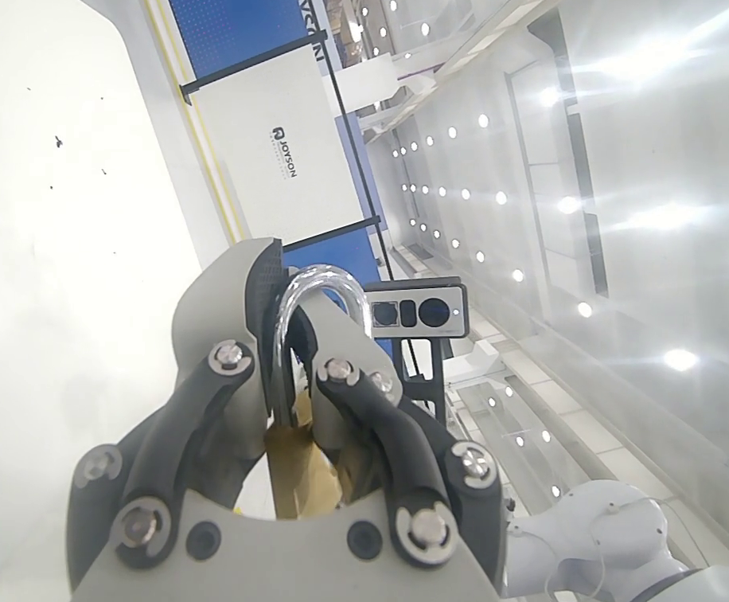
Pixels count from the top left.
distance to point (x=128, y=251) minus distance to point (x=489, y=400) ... -21.2 feet
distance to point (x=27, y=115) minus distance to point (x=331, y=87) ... -8.3 feet
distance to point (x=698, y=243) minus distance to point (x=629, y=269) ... -2.8 feet
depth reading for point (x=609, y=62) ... 14.6 feet
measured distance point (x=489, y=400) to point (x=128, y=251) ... 23.2 feet
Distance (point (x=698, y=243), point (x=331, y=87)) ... 13.2 feet
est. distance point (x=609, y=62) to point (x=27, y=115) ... 18.8 feet
